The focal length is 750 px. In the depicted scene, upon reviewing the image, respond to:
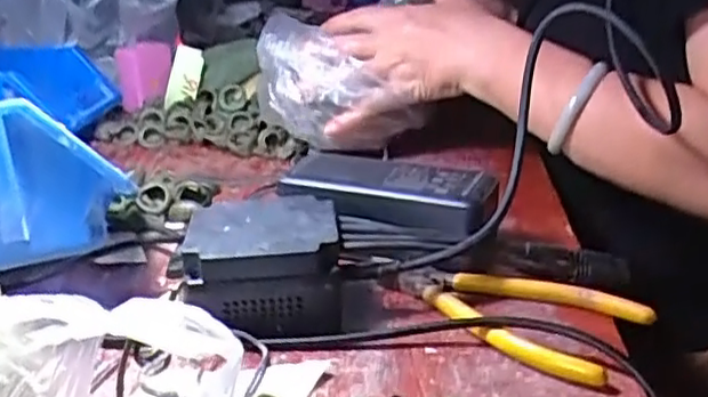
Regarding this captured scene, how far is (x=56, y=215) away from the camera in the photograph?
37.5 centimetres

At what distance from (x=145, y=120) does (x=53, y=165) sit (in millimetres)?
345

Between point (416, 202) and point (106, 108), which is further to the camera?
point (106, 108)

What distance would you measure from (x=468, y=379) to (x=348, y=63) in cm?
30.9

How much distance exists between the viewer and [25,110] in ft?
1.185

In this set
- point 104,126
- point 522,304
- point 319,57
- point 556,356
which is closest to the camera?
point 556,356

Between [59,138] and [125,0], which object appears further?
[125,0]

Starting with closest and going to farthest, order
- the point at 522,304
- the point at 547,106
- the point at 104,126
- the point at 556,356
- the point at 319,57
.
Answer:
the point at 556,356
the point at 522,304
the point at 547,106
the point at 319,57
the point at 104,126

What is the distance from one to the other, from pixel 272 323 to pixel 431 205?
0.113 meters

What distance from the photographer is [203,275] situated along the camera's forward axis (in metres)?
0.369

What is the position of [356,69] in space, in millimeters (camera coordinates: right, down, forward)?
(2, -100, 578)

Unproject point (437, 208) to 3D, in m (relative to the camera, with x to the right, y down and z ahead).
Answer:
(0.047, 0.005, 0.422)

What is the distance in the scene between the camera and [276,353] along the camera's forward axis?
0.369m

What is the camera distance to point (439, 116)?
61.1 cm

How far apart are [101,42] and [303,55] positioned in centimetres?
32.0

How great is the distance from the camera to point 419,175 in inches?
17.93

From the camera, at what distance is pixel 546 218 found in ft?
1.656

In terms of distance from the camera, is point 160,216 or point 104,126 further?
point 104,126

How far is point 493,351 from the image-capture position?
0.363 meters

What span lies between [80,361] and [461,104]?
16.28 inches

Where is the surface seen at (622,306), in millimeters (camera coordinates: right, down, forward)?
(136, 55, 380)

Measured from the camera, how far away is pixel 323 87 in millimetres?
580

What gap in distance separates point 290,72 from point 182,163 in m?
0.142
